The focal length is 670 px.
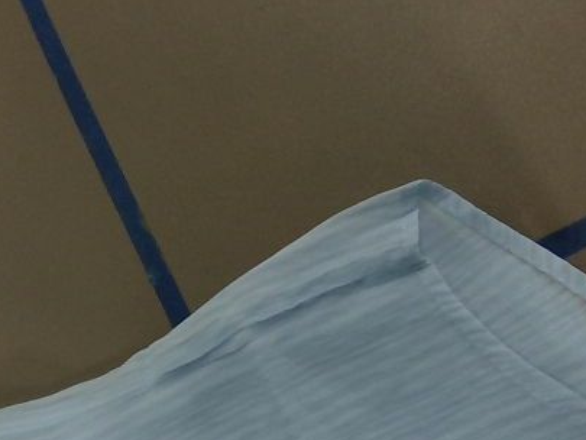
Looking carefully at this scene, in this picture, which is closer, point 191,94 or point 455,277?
point 455,277

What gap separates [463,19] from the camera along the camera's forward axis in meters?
0.26

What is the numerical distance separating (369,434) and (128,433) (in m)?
0.10

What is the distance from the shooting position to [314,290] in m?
0.26

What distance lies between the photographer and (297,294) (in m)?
0.26

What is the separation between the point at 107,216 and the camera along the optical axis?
11.23 inches

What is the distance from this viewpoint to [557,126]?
0.24m

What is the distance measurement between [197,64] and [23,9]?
90 mm

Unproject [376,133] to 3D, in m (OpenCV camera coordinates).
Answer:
(0.032, -0.033, 0.261)

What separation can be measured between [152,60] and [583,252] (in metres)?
0.19

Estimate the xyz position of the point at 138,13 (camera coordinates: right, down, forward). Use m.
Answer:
(-0.067, -0.089, 0.290)

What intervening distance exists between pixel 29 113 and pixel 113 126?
0.04 meters

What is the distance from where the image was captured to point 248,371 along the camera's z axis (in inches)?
10.20

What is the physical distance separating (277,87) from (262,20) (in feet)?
0.09

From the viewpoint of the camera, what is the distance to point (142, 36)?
0.29m

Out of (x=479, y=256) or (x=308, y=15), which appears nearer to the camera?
(x=479, y=256)

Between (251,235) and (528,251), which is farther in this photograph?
(251,235)

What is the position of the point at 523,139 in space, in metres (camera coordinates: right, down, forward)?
(0.083, -0.029, 0.248)

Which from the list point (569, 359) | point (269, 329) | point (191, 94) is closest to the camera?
point (569, 359)

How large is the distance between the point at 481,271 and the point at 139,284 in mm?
137

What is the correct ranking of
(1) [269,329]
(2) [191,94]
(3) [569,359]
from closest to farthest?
(3) [569,359]
(1) [269,329]
(2) [191,94]

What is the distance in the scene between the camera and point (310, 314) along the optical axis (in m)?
0.25

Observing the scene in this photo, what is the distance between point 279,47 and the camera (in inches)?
10.75
